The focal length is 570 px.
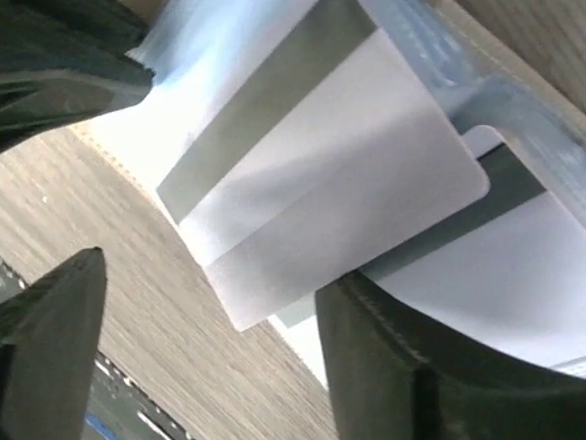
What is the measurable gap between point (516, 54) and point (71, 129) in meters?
0.127

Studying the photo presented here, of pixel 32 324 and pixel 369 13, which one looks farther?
pixel 369 13

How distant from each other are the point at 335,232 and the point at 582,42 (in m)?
0.061

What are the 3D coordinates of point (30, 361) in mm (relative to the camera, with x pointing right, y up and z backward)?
(-42, -23, -88)

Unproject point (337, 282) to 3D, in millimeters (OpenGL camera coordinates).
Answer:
(9, -14, -130)

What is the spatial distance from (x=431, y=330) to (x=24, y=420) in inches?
2.61

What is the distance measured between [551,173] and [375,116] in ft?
0.112

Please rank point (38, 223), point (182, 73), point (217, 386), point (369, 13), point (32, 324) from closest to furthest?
point (32, 324)
point (369, 13)
point (182, 73)
point (38, 223)
point (217, 386)

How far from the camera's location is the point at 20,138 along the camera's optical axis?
0.121 m

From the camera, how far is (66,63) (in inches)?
3.82

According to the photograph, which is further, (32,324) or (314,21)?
(314,21)

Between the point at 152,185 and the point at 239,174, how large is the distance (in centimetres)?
3.4

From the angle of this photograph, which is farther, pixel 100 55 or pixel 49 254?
pixel 49 254

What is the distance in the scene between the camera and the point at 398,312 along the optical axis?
0.105 metres

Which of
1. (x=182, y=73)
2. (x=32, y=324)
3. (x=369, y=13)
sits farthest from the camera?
(x=182, y=73)

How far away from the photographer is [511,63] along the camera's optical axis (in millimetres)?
121

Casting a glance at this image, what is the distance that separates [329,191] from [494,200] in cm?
3.4

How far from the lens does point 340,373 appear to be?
0.403 feet

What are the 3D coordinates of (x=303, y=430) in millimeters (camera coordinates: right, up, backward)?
(4, -88, -246)

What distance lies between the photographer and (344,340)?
0.388 feet

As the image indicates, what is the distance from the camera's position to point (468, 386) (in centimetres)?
6.6

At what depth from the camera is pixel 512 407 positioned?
0.054m

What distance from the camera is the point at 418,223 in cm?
12.2
